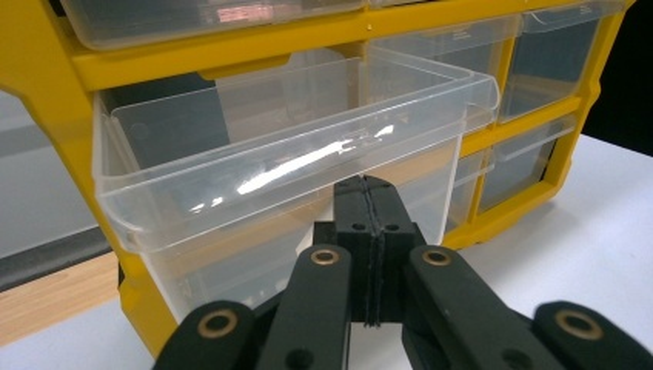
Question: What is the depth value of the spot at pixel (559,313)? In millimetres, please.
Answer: That's 58 millimetres.

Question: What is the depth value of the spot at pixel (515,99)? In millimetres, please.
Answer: That's 258 millimetres.

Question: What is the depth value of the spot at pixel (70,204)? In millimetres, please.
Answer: That's 1157 millimetres.

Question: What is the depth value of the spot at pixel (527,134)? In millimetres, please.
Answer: That's 283 millimetres.

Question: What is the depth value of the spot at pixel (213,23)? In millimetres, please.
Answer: That's 126 millimetres.

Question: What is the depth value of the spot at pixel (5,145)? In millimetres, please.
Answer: That's 981 millimetres.

